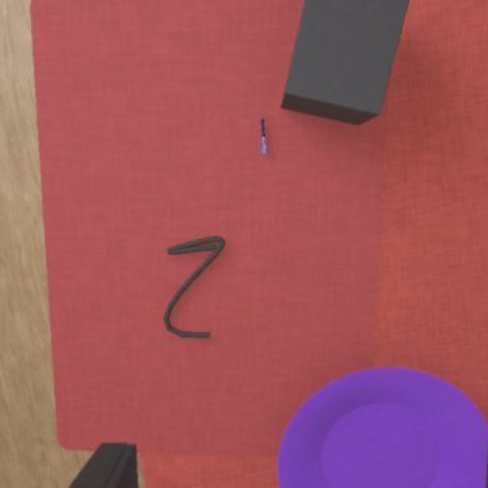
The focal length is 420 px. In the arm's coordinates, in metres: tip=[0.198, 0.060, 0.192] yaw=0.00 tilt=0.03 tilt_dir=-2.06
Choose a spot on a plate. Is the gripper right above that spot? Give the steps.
Plate: at (385, 435)
Spot straight below the gripper: (271, 241)
Gap right in the image: about 0.100 m
Gap up in the image: about -0.177 m
Image right, in the arm's axes = (cos(yaw), sin(yaw)) = (cos(0.00), sin(0.00)) = (1.000, 0.000)
Image up, in the arm's axes = (-sin(yaw), cos(yaw)) = (0.000, 1.000)
Move = gap right * image right + gap up * image up = 0.100 * (1.000, 0.000) + (-0.177) * (0.000, 1.000) = (0.100, -0.177) m
Target = tip + move = (0.198, 0.060) + (0.100, -0.177) = (0.298, -0.117) m
Length of the move = sqrt(0.100^2 + (-0.177)^2) = 0.203 m
Lined up (within 0.02 m)? 0.203 >= 0.02, so no
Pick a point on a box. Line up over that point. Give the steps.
Box: at (343, 58)
Spot straight below the gripper: (271, 241)
Gap right in the image: about 0.046 m
Gap up in the image: about 0.129 m
Image right, in the arm's axes = (cos(yaw), sin(yaw)) = (cos(0.00), sin(0.00)) = (1.000, 0.000)
Image up, in the arm's axes = (-sin(yaw), cos(yaw)) = (0.000, 1.000)
Move = gap right * image right + gap up * image up = 0.046 * (1.000, 0.000) + 0.129 * (0.000, 1.000) = (0.046, 0.129) m
Target = tip + move = (0.198, 0.060) + (0.046, 0.129) = (0.244, 0.189) m
Length of the move = sqrt(0.046^2 + 0.129^2) = 0.137 m
Lined up to begin with (within 0.02 m)? 0.137 >= 0.02, so no
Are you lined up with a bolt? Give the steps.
Bolt: at (263, 137)
Spot straight below the gripper: (271, 241)
Gap right in the image: about -0.006 m
Gap up in the image: about 0.085 m
Image right, in the arm's axes = (cos(yaw), sin(yaw)) = (cos(0.00), sin(0.00)) = (1.000, 0.000)
Image up, in the arm's axes = (-sin(yaw), cos(yaw)) = (0.000, 1.000)
Move = gap right * image right + gap up * image up = -0.006 * (1.000, 0.000) + 0.085 * (0.000, 1.000) = (-0.006, 0.085) m
Target = tip + move = (0.198, 0.060) + (-0.006, 0.085) = (0.192, 0.145) m
Length of the move = sqrt((-0.006)^2 + 0.085^2) = 0.085 m
Lined up (within 0.02 m)? 0.085 >= 0.02, so no
